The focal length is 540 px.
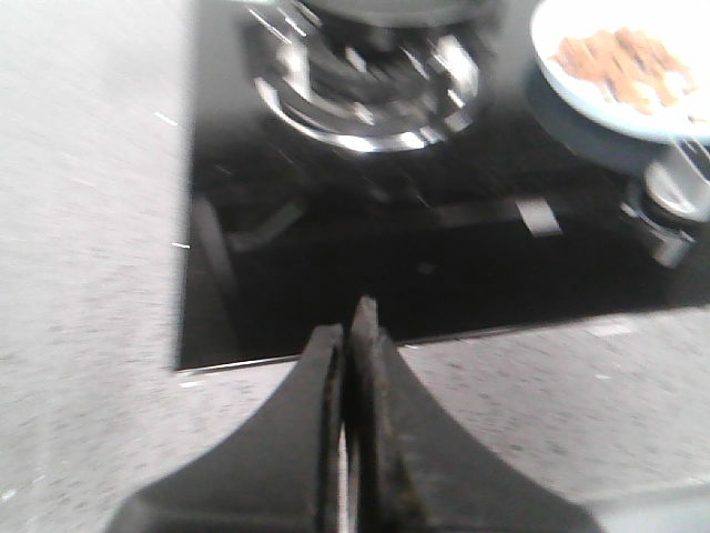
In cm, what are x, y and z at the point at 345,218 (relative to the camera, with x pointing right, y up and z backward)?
(-0.7, 1.5, -34.7)

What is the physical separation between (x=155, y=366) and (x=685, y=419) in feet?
0.877

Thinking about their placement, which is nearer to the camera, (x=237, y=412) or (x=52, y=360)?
(x=237, y=412)

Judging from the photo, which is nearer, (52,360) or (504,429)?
(504,429)

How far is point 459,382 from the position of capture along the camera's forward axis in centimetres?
28.0

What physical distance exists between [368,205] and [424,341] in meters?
0.102

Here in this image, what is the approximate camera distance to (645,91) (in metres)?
0.413

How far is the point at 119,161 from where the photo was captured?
0.388 m

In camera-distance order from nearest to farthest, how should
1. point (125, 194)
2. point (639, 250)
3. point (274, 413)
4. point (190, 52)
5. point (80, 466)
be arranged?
point (274, 413) < point (80, 466) < point (639, 250) < point (125, 194) < point (190, 52)

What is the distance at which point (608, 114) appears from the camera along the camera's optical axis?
0.393m

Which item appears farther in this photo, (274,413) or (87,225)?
(87,225)

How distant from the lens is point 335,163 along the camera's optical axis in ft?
1.244

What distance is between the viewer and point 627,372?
0.283m

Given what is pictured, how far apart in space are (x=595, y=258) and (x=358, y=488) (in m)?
0.282

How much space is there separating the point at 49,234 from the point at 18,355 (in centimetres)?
8.5

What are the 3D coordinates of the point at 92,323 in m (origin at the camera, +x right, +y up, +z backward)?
(-0.147, -0.045, -0.305)

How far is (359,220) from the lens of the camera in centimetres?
34.6

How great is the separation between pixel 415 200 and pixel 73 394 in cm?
22.5

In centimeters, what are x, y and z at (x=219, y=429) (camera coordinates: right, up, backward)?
(-6.7, -9.1, -26.6)

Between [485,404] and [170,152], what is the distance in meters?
0.273

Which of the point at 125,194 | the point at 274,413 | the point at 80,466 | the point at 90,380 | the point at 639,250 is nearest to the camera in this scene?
the point at 274,413

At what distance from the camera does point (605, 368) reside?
0.285m

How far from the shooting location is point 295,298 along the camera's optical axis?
31.0cm
